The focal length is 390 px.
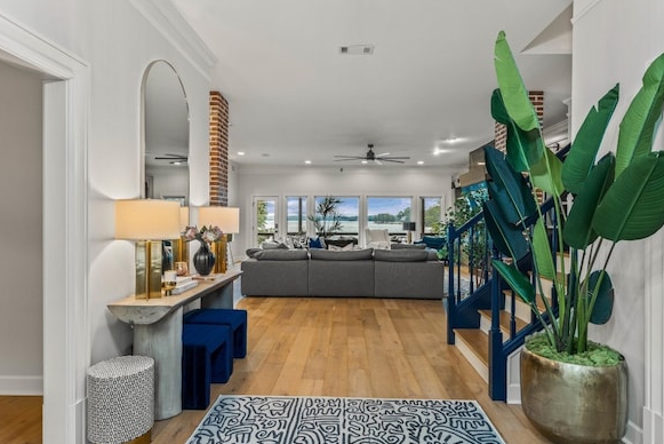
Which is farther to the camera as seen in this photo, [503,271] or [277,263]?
[277,263]

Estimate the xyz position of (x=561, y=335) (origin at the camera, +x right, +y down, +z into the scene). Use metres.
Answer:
(1.27, 0.63, 2.15)

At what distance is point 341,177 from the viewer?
12150 mm

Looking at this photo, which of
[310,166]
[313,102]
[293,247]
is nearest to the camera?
[313,102]

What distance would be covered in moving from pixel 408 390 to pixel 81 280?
2.25 metres

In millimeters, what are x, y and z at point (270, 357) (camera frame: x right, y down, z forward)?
(-560, 1230, 3538)

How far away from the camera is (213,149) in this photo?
471cm

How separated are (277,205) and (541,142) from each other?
10.5 metres

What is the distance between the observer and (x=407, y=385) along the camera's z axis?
117 inches

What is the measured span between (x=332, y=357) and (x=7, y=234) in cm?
268

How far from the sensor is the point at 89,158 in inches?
85.2

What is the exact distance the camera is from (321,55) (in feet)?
12.6

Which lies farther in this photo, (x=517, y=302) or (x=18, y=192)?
(x=517, y=302)

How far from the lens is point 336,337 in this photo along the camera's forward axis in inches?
164

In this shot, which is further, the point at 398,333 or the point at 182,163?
the point at 398,333

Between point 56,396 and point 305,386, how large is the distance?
5.12ft

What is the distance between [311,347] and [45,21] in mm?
3170

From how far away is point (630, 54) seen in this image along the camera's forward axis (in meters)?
2.19

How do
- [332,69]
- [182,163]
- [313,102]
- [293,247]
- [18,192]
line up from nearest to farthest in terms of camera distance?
[18,192] → [182,163] → [332,69] → [313,102] → [293,247]

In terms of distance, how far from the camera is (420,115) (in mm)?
6193

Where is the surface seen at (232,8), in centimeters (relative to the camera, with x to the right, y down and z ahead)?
(-76, -163, 296)

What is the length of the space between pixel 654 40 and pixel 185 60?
3369mm

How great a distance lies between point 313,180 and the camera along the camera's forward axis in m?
12.1
